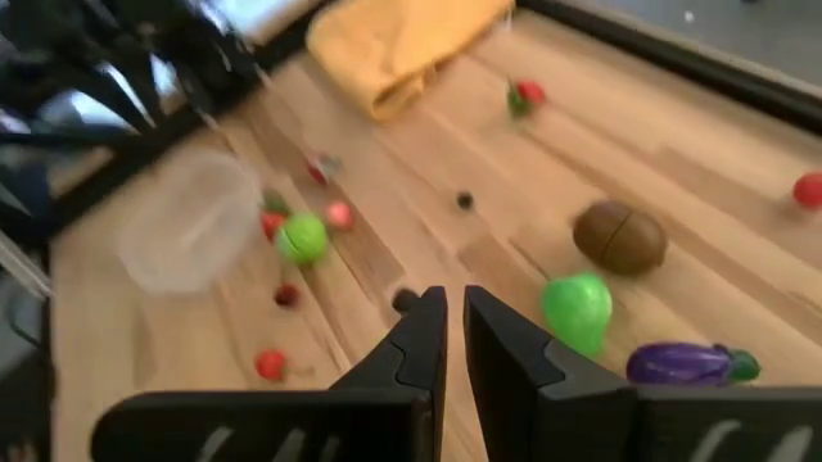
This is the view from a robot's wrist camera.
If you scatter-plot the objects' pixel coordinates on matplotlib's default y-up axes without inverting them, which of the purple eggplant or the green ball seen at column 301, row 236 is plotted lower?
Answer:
The green ball.
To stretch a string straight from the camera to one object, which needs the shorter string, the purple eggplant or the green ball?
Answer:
The purple eggplant.
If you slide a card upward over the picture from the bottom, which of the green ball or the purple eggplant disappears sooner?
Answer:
The purple eggplant.
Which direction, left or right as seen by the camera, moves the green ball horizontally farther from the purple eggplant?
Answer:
Left.
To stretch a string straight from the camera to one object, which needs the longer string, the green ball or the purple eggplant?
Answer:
The green ball.
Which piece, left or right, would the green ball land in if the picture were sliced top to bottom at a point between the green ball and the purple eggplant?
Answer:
Left.
